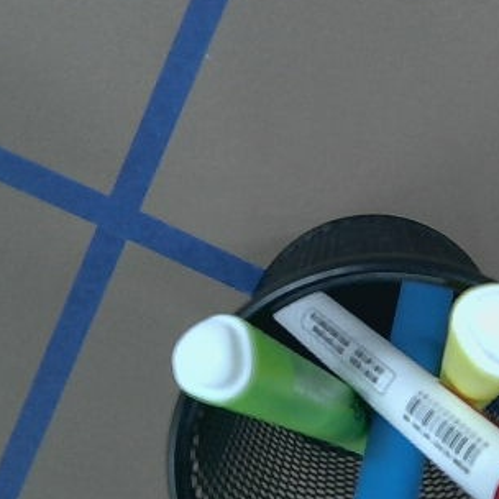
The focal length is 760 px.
What gripper opening do I need for the light green marker seen at (x=227, y=361) in cm? Use a full sentence.
The physical width of the light green marker seen at (x=227, y=361) comes out to 1.4 cm.
Give me the range from the camera to the light green marker seen at (x=227, y=361). (Unit: cm) Use a full sentence.
As far as I can tell, the light green marker seen at (x=227, y=361) is 12.3 cm from the camera.
